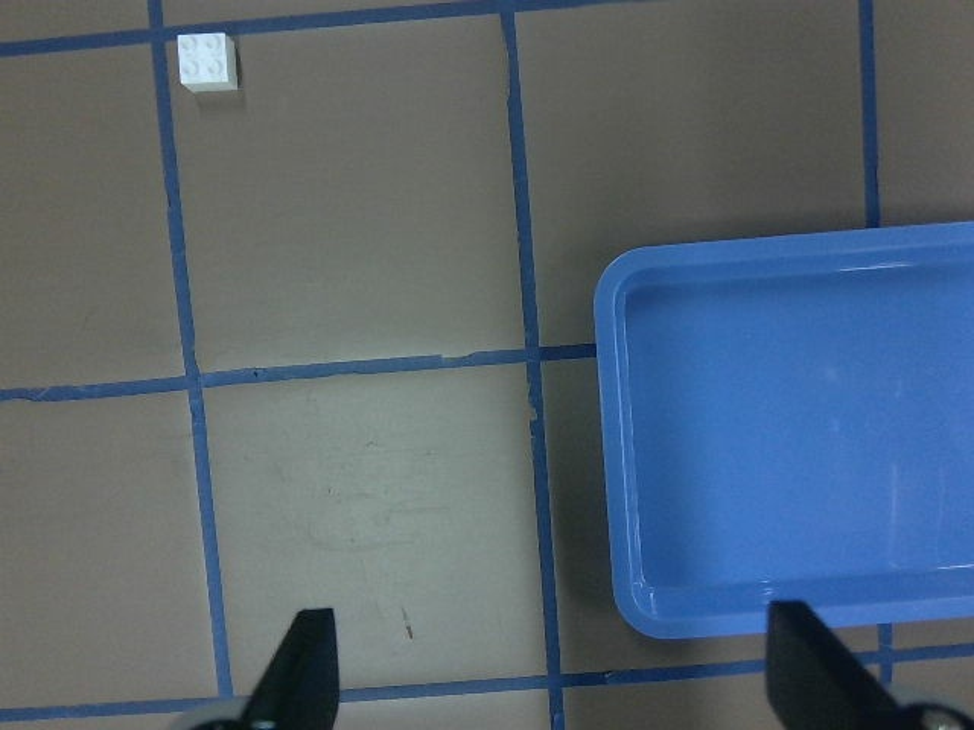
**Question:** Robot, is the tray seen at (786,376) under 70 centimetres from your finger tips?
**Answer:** Yes.

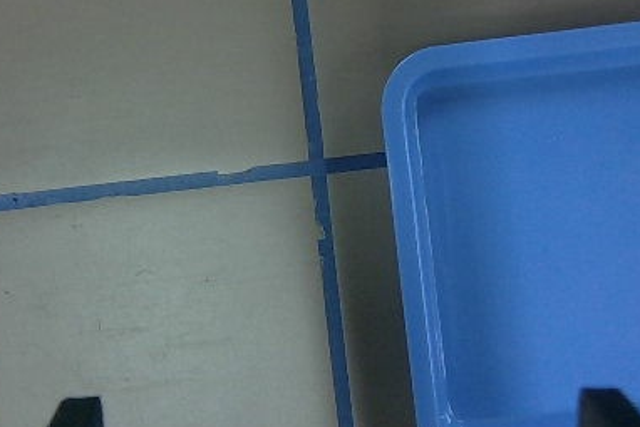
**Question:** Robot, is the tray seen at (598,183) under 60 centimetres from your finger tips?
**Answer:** Yes.

